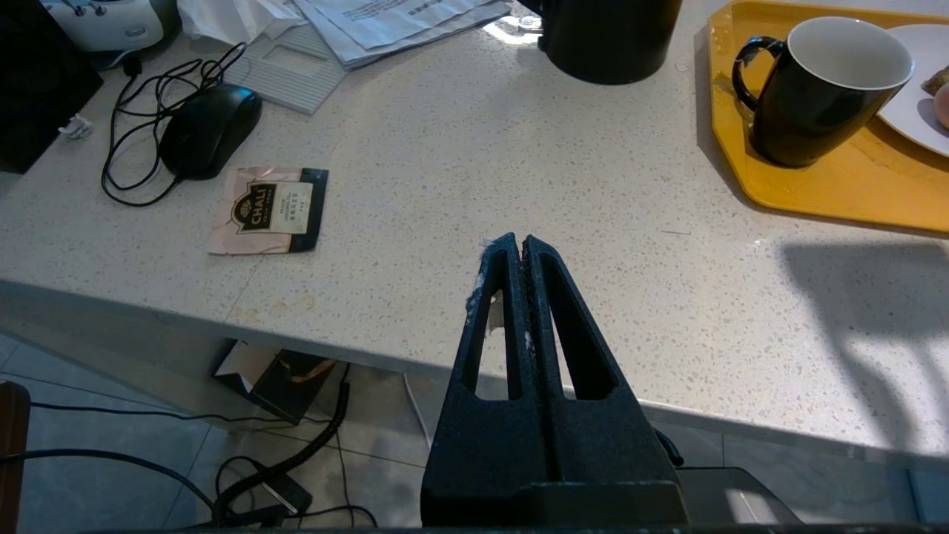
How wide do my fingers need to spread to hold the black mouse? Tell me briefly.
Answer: I'd say 6.8 cm.
